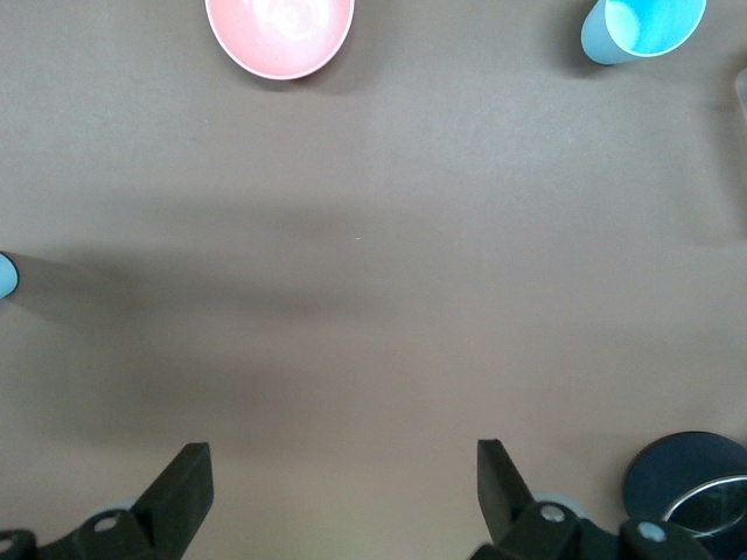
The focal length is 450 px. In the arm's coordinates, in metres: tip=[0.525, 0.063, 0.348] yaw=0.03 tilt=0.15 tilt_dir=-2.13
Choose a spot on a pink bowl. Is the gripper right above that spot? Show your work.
Pink bowl: at (278, 40)
Where the gripper would land: (390, 259)
Offset right in the image ≈ -0.109 m
Offset up in the image ≈ 0.222 m
Image right, in the arm's axes = (cos(yaw), sin(yaw)) = (cos(0.03), sin(0.03)) = (1.000, 0.030)
Image up, in the arm's axes = (-sin(yaw), cos(yaw)) = (-0.030, 1.000)
Move = offset right × image right + offset up × image up = -0.109 × (1.000, 0.030) + 0.222 × (-0.030, 1.000) = (-0.116, 0.219) m
Target = tip + move = (0.525, 0.063) + (-0.116, 0.219) = (0.409, 0.282) m
Length of the move = √((-0.116)² + 0.219²) = 0.248 m
Lined up (within 0.02 m)? 0.248 ≥ 0.02, so no
